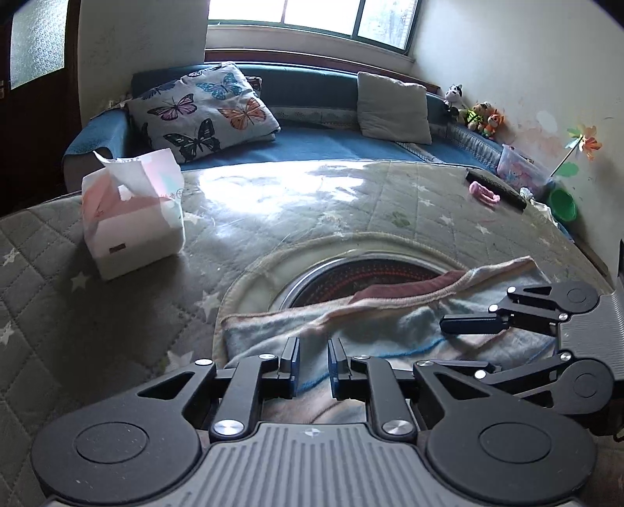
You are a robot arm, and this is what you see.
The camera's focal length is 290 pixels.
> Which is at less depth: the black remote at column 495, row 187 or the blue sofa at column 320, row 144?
the black remote
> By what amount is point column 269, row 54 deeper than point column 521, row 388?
140.5 cm
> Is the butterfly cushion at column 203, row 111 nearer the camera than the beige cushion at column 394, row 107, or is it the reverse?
the butterfly cushion
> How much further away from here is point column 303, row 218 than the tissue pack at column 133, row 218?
12.4 cm
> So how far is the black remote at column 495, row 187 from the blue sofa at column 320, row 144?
106.4 cm
